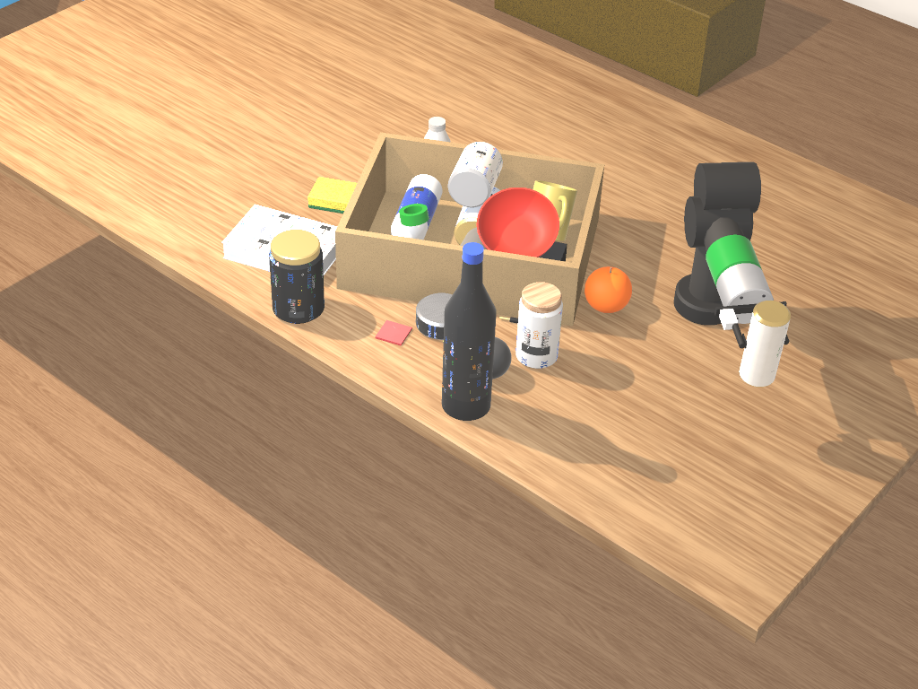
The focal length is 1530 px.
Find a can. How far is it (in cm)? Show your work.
Location: (765, 343)
Edges: (747, 339), (781, 348)
Span in pixels = √((781 − 747)² + (348 − 339)²) = 35 px
Real span ≈ 5.0 cm
Distance from the camera = focal length × real span ÷ span in pixels = 1530 × 5.0 ÷ 35 = 218.6 cm
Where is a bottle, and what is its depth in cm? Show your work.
Location: (469, 343)
Edges: (444, 330), (494, 332)
Span in pixels = √((494 − 444)² + (332 − 330)²) = 50 px
Real span ≈ 7.3 cm
Distance from the camera = focal length × real span ÷ span in pixels = 1530 × 7.3 ÷ 50 = 223.4 cm
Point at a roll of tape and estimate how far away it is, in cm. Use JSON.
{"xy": [413, 214], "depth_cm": 255.6}
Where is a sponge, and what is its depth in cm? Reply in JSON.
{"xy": [331, 195], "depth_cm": 272.2}
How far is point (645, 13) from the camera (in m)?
4.297
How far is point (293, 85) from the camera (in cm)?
304.1
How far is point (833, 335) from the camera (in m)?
2.514
